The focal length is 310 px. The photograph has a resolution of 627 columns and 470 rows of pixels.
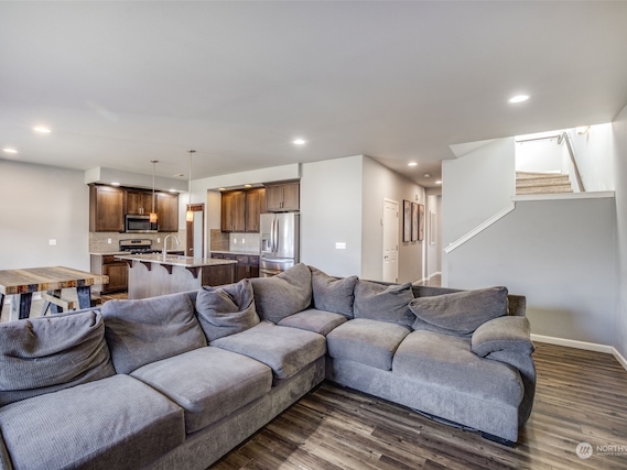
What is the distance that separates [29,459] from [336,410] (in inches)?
71.4

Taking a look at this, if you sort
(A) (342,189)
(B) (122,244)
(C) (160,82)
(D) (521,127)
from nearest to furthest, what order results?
(C) (160,82), (D) (521,127), (A) (342,189), (B) (122,244)

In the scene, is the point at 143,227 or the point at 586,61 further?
the point at 143,227

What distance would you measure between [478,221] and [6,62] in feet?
19.2

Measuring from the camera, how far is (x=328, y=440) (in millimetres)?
1997

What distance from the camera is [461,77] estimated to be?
2.57 m

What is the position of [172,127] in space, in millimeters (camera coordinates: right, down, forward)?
(-1726, -1317, 3728)

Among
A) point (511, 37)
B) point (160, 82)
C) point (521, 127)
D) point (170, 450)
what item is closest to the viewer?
point (170, 450)

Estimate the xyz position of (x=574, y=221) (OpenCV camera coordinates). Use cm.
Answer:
(310, -16, 378)

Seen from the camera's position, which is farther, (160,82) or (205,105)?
(205,105)

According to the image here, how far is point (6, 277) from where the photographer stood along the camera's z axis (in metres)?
3.13

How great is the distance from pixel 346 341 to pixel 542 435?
4.63 ft

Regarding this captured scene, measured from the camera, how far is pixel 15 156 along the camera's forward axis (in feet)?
16.9

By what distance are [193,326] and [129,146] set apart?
3.55m

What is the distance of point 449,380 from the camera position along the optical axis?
212 cm

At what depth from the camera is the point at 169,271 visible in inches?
176

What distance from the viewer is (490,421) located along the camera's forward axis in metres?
2.03

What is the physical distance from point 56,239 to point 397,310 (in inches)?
262

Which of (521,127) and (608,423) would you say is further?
(521,127)

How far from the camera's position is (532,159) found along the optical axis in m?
6.38

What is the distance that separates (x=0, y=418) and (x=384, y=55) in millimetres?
2980

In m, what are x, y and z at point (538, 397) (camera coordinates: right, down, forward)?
(1.83, 1.33, 2.58)

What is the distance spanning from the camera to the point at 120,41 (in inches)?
80.1
